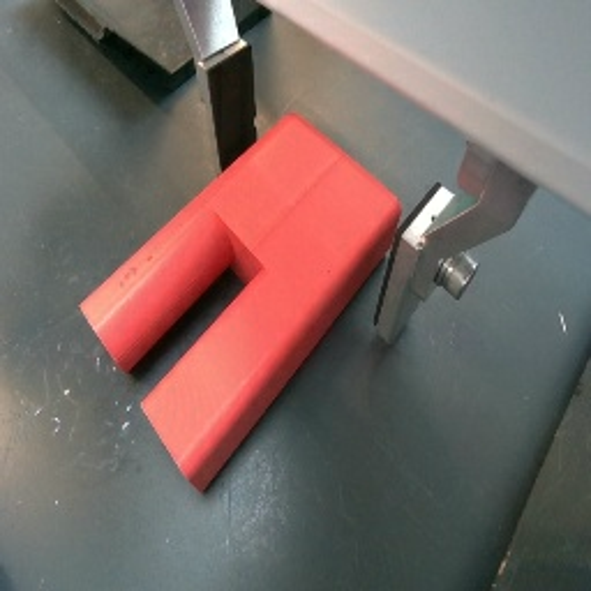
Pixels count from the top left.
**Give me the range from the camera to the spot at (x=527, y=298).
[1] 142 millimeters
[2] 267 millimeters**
1

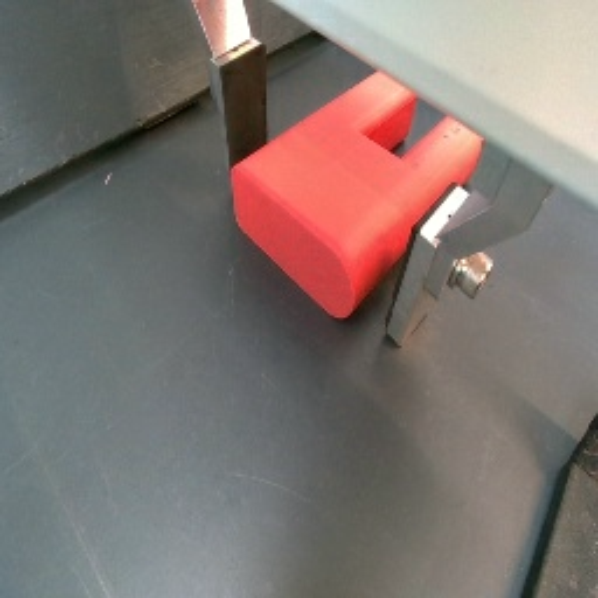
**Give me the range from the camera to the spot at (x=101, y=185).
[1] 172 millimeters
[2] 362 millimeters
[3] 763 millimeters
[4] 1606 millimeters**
1

